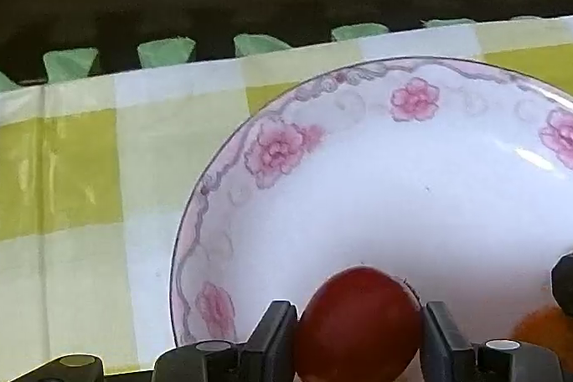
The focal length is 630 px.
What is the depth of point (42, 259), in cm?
21.2
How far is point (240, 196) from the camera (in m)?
0.212
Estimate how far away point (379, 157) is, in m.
0.242
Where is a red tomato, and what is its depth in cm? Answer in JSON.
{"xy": [358, 335], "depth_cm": 14.2}
